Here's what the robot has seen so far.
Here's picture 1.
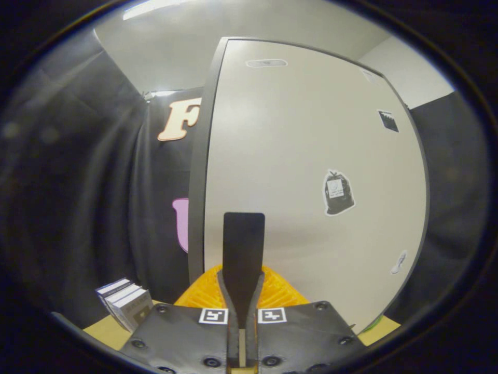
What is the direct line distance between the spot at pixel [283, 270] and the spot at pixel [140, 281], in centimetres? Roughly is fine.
Approx. 82 cm

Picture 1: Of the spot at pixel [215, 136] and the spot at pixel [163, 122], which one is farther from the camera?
The spot at pixel [163, 122]

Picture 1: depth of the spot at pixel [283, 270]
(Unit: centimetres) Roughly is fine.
Approx. 14 cm

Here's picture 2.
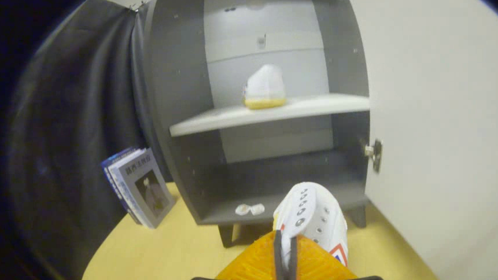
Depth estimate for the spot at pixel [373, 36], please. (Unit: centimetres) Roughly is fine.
Approx. 21 cm

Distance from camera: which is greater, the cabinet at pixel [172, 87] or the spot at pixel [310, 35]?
The spot at pixel [310, 35]

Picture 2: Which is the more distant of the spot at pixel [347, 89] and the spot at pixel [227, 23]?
The spot at pixel [227, 23]

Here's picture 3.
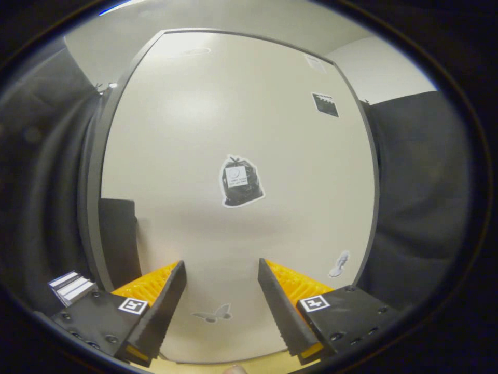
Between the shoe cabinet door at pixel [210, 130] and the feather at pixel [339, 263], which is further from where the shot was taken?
The feather

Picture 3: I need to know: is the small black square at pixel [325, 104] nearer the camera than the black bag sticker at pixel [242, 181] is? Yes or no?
No

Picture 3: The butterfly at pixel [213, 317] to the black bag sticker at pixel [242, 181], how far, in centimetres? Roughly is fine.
Approx. 19 cm

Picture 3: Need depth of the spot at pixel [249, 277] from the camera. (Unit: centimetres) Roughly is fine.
Approx. 16 cm

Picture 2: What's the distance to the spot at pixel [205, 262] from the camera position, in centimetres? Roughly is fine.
Approx. 35 cm

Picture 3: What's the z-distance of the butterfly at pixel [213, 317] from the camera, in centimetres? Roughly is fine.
Approx. 14 cm

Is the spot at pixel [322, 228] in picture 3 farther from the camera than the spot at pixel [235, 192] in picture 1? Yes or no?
Yes

